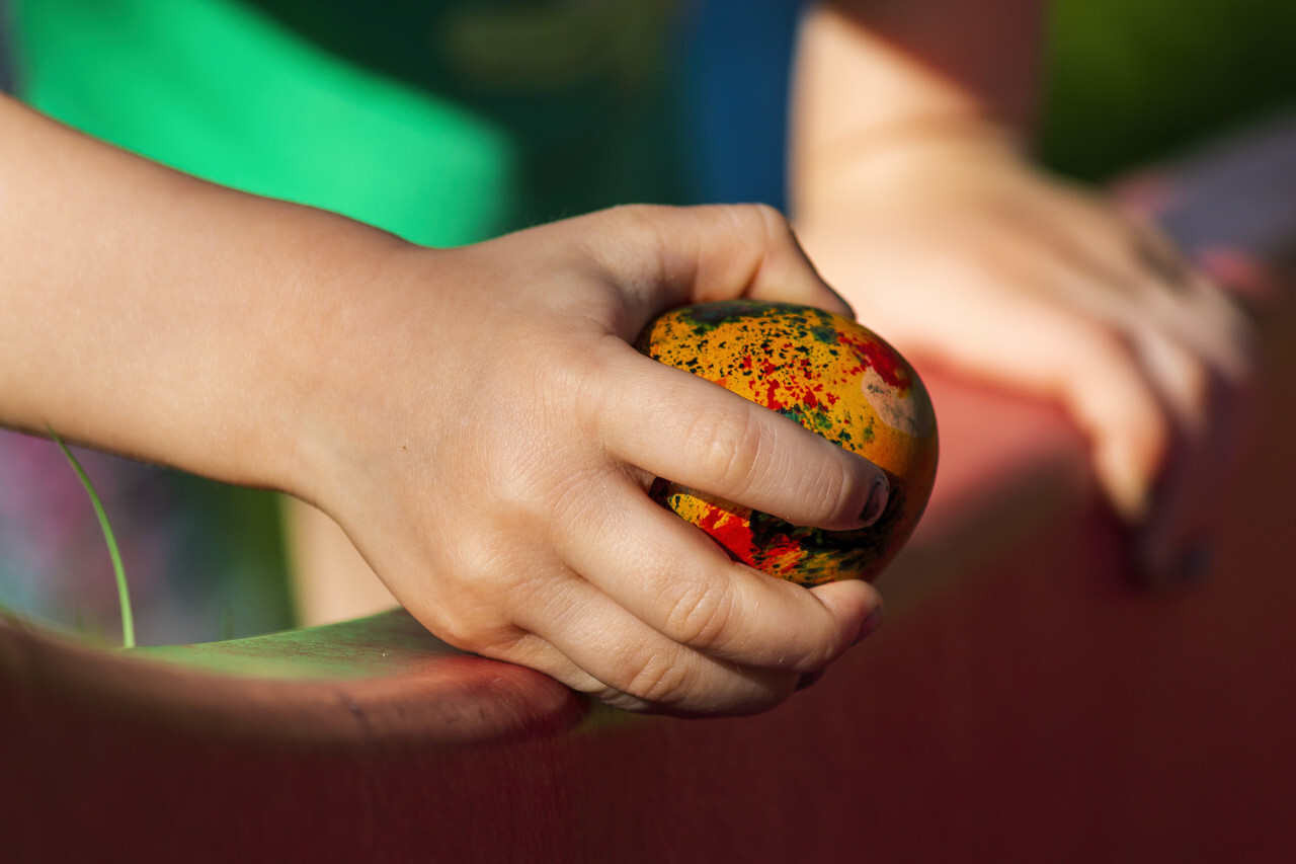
Depth of the spot at pixel column 241, row 316 from the viewer? Roughly is fine.
Answer:
272 mm.
distance camera the blade of grass
Roughly is fine.
Answer:
276 mm.
Estimate how far the spot at pixel column 263, row 392 lies from the blade of grass at column 111, row 545 in the physical scene. Roughly is fine.
Answer:
35 mm.
Along the viewing direction, how far away is the painted easter egg at column 822, row 403? Roughly is fine.
Answer:
269 mm.
How much is the distance from the painted easter egg at column 822, row 403 to the spot at pixel column 27, row 359? Roughly is fine.
Answer:
124 mm.
Quick one: depth of the spot at pixel column 726, row 462? Roughly is fine.
Answer:
248 mm.
